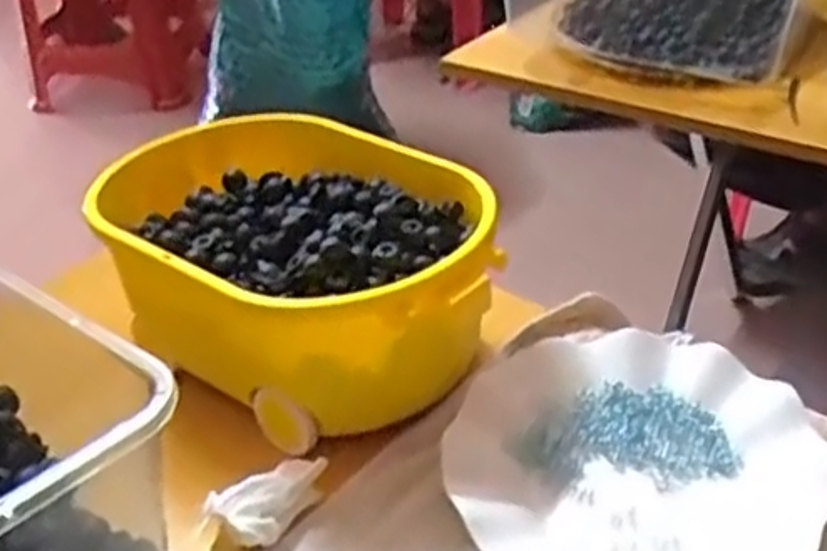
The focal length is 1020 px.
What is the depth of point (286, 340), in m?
0.538
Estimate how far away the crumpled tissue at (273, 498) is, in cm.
49.6
